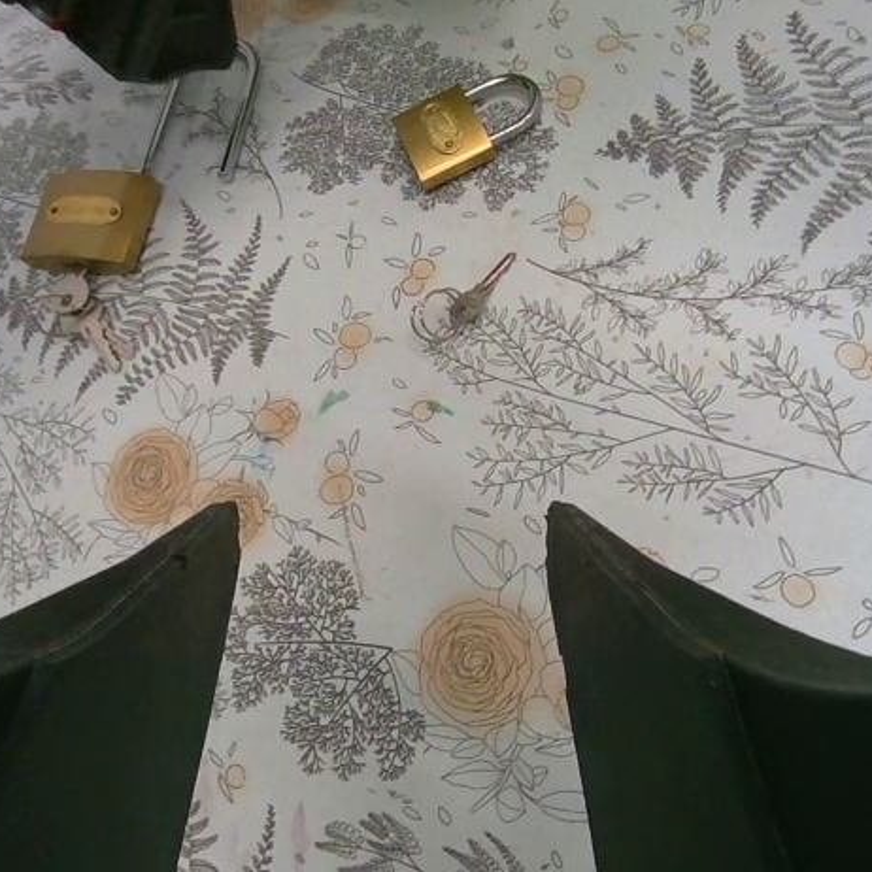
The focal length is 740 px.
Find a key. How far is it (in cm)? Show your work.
Position in the image: (469, 304)
Endpoints: (449, 326), (514, 260)
Size in pixels = √((514 - 449)² + (326 - 260)²) = 93 px
Actual size ≈ 3.5 cm
Depth = focal length · actual size / size in pixels = 740 · 3.5 / 93 = 27.8 cm
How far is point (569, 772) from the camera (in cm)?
21.9
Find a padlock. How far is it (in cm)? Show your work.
Position in the image: (444, 136)
Endpoints: (408, 154), (538, 89)
Size in pixels = √((538 - 408)² + (154 - 89)²) = 145 px
Actual size ≈ 5.9 cm
Depth = focal length · actual size / size in pixels = 740 · 5.9 / 145 = 30.1 cm
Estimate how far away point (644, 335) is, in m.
0.254
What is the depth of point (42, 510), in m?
0.303
